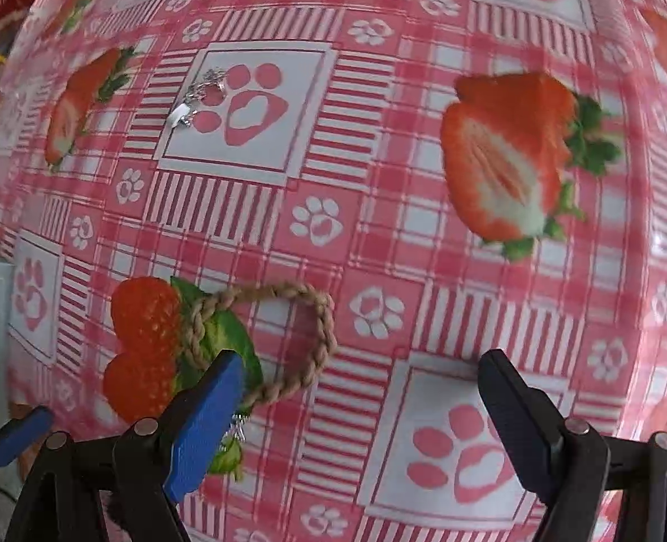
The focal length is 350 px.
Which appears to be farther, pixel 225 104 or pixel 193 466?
pixel 225 104

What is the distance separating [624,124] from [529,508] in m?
0.180

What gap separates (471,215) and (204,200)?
108 millimetres

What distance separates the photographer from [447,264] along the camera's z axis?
0.396 feet

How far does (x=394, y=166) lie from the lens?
0.416ft

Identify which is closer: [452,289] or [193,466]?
[193,466]

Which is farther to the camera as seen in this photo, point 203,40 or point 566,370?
point 203,40

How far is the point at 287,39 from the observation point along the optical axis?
139 millimetres

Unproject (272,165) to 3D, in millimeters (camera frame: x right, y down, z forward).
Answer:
(-25, -42, 135)

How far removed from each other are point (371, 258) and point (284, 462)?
0.090 meters

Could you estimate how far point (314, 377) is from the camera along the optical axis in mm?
125

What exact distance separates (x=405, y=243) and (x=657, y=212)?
12.1cm

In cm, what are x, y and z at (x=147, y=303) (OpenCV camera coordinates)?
(-8.4, 1.5, 14.1)

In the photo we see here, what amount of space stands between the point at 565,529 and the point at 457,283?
92 millimetres

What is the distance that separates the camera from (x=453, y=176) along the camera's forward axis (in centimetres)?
12.2

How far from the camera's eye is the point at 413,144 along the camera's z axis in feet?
0.414

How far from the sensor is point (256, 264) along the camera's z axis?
13.3 centimetres

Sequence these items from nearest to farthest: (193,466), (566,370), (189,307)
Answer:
1. (193,466)
2. (566,370)
3. (189,307)

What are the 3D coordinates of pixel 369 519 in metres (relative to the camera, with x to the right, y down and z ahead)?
(0.013, 0.104, 0.118)

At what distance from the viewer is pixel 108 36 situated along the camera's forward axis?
0.167m

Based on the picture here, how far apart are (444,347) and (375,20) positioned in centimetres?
14.9

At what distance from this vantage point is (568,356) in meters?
0.109

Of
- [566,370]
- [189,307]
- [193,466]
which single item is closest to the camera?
[193,466]
